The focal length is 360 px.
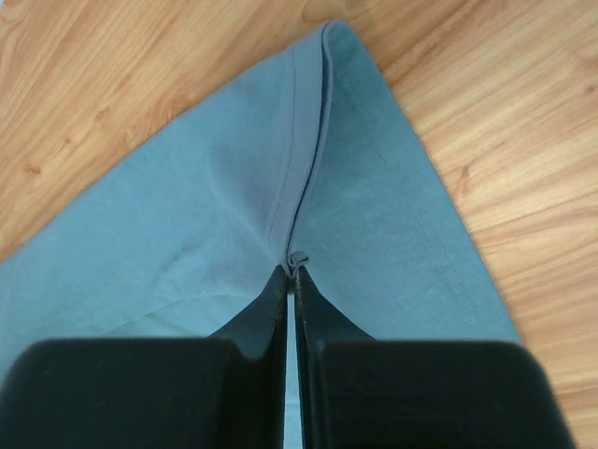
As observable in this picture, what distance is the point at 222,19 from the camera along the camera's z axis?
0.710 feet

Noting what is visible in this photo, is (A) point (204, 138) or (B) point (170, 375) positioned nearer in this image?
(B) point (170, 375)

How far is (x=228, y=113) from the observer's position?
23.7 centimetres

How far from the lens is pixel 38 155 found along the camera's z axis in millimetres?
308

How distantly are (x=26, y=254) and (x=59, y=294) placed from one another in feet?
0.167

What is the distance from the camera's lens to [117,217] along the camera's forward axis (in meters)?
0.305

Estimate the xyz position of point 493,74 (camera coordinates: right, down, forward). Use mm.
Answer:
(103, -77, 185)

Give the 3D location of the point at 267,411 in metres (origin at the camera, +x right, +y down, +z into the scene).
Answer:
(-0.005, 0.032, 0.062)

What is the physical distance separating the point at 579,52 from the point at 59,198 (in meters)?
0.383

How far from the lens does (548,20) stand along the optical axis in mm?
170

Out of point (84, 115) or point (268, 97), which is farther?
point (84, 115)

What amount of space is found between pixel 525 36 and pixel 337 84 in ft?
0.312

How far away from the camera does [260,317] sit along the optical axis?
0.089 m

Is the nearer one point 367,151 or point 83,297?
point 367,151

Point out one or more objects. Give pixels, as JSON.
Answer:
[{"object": "cloth", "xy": [308, 168]}]

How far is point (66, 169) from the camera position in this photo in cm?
30.4

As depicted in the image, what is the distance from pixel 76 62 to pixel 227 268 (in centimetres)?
18.8

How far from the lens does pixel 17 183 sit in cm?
33.0
